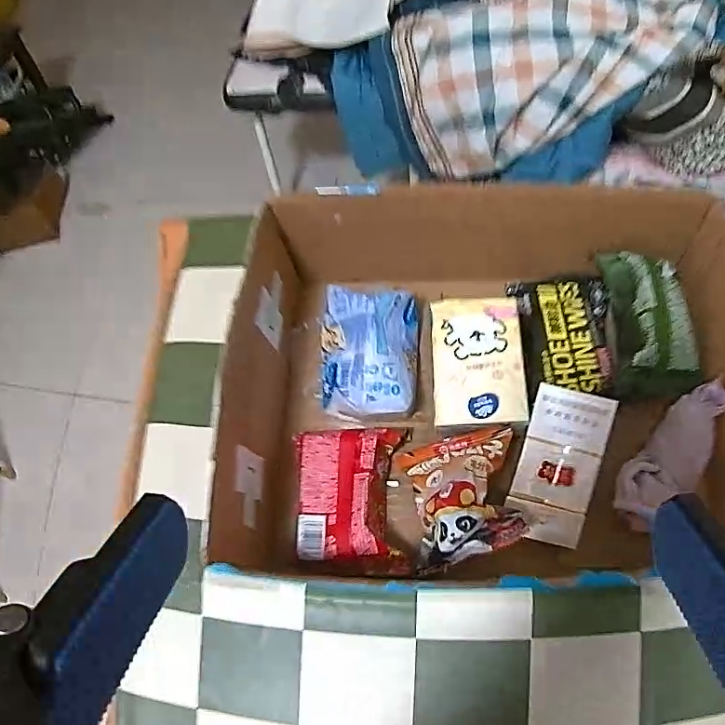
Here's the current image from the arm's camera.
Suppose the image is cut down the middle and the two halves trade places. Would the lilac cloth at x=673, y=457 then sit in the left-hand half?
yes

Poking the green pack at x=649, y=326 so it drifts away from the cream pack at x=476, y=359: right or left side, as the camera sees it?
left

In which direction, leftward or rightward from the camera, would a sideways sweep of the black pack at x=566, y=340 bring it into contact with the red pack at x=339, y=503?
leftward

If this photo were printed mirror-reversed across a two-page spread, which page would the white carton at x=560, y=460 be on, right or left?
left

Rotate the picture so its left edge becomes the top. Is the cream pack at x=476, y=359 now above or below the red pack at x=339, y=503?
below

